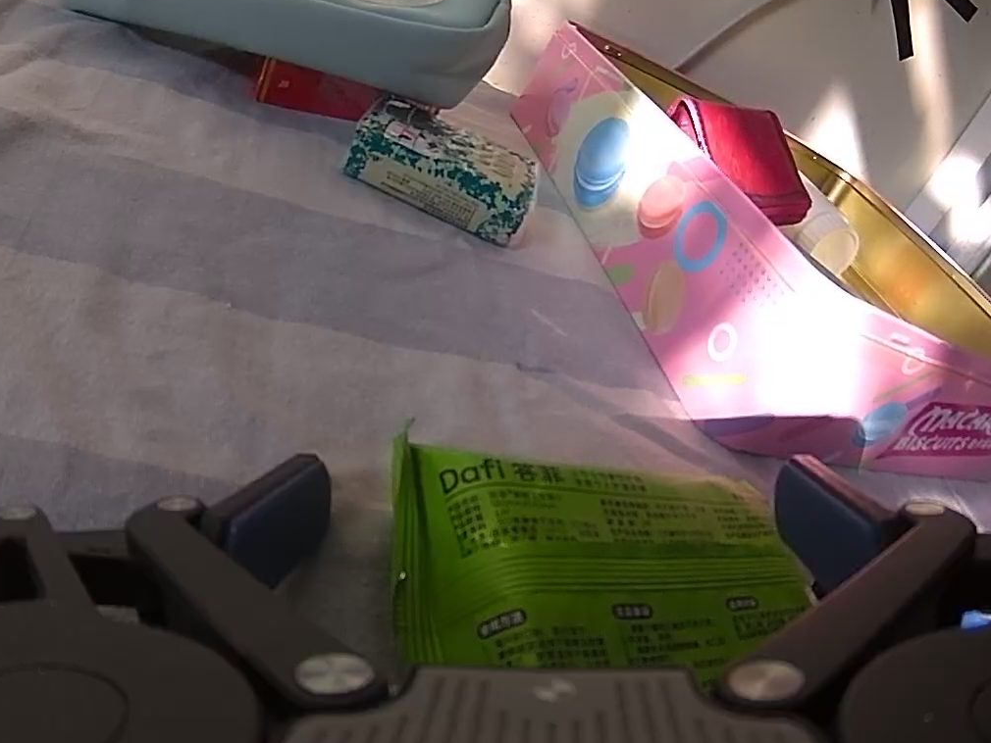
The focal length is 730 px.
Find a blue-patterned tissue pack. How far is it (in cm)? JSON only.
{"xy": [455, 174], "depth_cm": 27.8}
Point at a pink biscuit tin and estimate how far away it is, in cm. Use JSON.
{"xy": [771, 356], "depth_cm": 24.0}
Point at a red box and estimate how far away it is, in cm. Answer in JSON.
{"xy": [281, 86], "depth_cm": 29.8}
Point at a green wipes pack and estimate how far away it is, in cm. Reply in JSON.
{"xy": [520, 564], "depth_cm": 13.2}
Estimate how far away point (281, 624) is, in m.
0.069
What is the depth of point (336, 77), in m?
0.304
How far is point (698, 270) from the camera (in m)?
0.276
